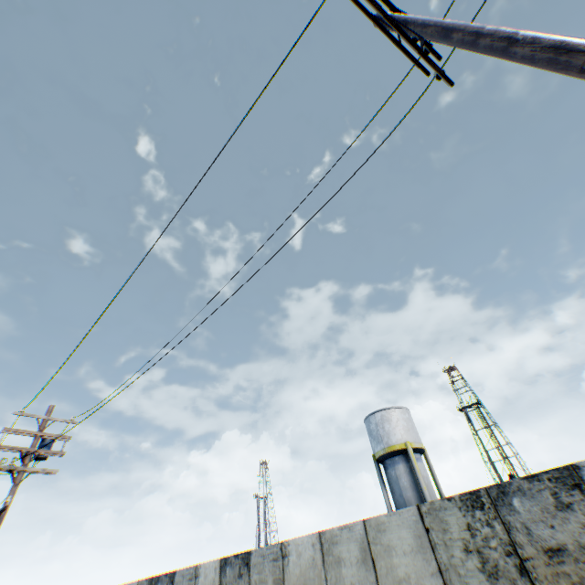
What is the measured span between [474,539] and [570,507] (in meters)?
1.44

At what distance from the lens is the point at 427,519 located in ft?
16.8

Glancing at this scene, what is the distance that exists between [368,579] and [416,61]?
9.37 metres

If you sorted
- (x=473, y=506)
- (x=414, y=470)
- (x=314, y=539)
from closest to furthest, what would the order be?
(x=473, y=506) < (x=314, y=539) < (x=414, y=470)

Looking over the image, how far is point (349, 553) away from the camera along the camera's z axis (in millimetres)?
5770

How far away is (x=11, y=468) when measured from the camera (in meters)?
11.1

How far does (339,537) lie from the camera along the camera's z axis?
19.8 ft

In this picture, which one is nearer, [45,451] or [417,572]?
[417,572]

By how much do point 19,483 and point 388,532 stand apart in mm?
13560

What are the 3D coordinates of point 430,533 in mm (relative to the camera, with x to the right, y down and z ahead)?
(2353, 4120, 5004)

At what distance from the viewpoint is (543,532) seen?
13.5 ft

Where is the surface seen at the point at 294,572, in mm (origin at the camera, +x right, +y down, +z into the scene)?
(50, 6117, 6387)

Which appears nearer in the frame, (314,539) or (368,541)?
(368,541)

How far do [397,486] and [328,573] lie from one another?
1972 cm

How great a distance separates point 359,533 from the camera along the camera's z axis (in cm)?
580

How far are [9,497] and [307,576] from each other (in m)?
10.8

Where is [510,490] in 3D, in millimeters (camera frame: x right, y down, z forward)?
(3374, 3063, 4527)

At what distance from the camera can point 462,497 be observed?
4.91 metres

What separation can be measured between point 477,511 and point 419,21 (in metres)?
7.29

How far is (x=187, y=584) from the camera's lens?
8.48m

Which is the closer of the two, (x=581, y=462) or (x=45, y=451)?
(x=581, y=462)

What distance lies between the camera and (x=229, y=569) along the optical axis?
764cm

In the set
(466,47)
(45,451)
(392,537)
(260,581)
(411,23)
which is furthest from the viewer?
(45,451)
